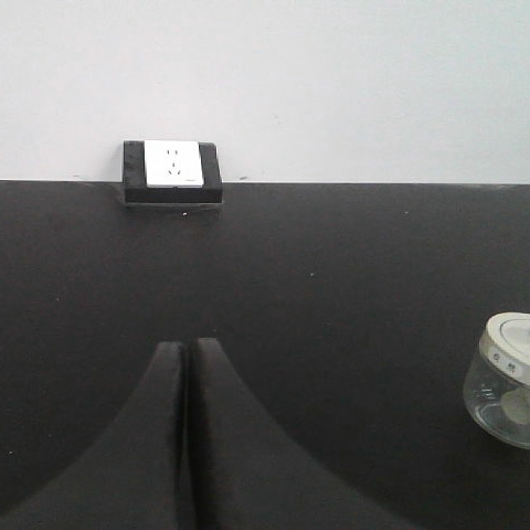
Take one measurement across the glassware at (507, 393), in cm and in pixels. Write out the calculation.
Actual size ≈ 9.9 cm
Endpoints: (507, 313), (507, 443)
Apparent size = 443 - 313 = 130 px
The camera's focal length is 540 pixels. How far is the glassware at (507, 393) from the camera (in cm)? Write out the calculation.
Distance = focal length * actual size / apparent size = 540 * 9.9 / 130 = 41.1 cm
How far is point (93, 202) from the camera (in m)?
0.797
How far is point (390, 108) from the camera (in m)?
0.901
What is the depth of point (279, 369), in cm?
49.2
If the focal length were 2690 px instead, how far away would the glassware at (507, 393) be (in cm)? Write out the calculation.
Distance = focal length * actual size / apparent size = 2690 * 9.9 / 130 = 204.9 cm
